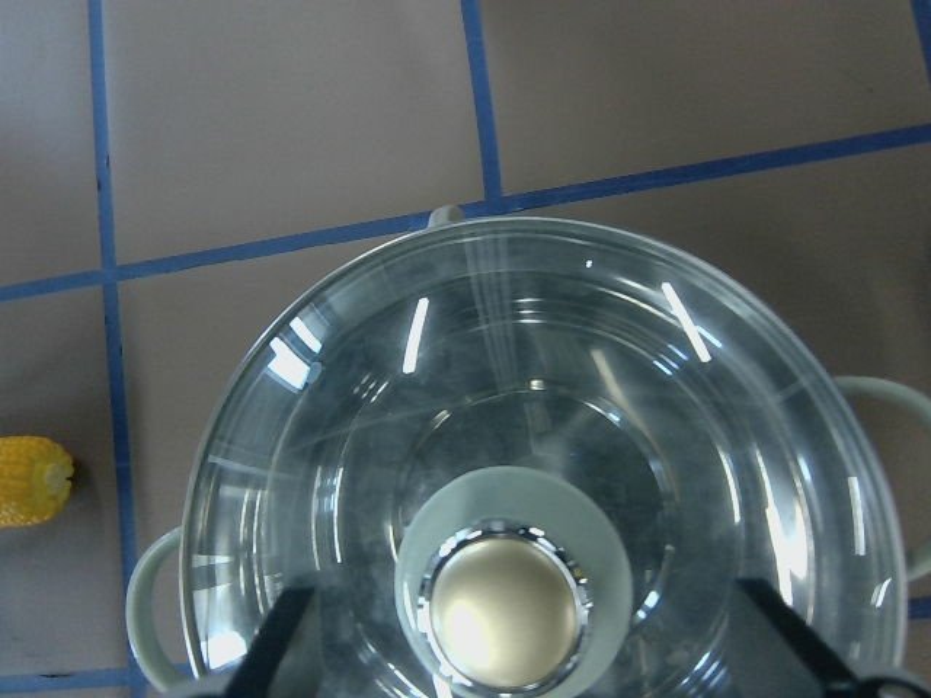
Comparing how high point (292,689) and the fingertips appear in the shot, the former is lower.
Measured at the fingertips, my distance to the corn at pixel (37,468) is 33 cm.
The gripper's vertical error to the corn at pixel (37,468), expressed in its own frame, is 3 cm down.
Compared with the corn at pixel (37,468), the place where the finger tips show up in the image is lower.
